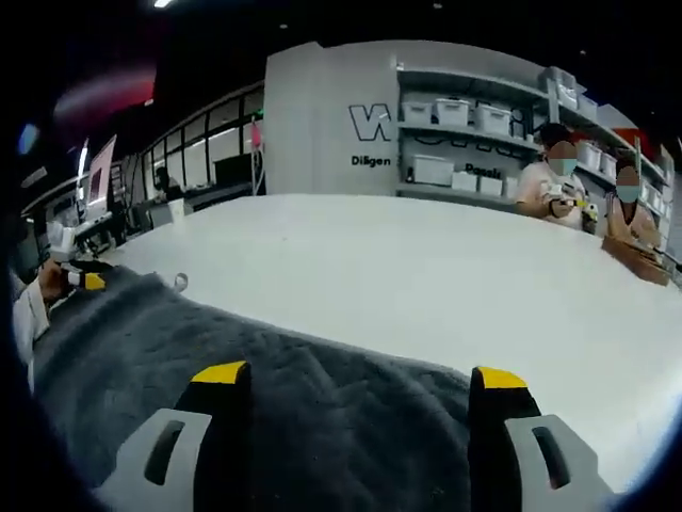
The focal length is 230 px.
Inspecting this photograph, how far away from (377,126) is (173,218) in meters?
2.30

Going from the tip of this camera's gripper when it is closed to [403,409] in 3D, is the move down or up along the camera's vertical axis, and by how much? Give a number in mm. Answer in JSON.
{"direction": "down", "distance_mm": 33}

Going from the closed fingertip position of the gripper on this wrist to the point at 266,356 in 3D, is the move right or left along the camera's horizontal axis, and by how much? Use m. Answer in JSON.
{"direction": "left", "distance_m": 0.079}

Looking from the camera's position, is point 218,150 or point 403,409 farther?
point 218,150

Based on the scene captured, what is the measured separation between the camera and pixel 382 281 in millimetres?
269

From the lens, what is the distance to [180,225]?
602mm

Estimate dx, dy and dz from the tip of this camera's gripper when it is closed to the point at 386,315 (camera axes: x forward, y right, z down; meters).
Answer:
(0.081, 0.020, -0.007)

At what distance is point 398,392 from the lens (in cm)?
12.8

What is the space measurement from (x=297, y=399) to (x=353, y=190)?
2651 millimetres

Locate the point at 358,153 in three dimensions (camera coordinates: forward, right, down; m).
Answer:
(2.399, 0.060, -1.296)

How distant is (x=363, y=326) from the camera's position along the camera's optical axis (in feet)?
0.64

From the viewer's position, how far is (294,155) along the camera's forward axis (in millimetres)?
2493

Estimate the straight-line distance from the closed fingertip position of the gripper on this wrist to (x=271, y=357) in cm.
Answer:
8.1

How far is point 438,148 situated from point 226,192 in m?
2.46

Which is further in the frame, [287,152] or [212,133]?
[212,133]

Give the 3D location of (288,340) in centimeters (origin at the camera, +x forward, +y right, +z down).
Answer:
(17.4, -5.4, 6.3)

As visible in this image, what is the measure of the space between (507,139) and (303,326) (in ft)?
7.04

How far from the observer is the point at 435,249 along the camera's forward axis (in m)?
0.36

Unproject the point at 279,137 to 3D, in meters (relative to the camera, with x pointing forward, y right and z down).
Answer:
(2.410, -0.931, -1.607)

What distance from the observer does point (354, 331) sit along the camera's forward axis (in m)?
0.19

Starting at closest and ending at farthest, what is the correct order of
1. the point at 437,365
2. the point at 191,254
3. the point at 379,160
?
the point at 437,365 < the point at 191,254 < the point at 379,160

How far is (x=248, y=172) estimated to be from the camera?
2795 millimetres

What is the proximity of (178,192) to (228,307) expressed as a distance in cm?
309.2

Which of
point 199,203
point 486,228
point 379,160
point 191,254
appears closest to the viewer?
point 191,254

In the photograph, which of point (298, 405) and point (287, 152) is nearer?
point (298, 405)

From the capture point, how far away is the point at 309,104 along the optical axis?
2.20 meters

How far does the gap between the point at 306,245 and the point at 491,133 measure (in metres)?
1.96
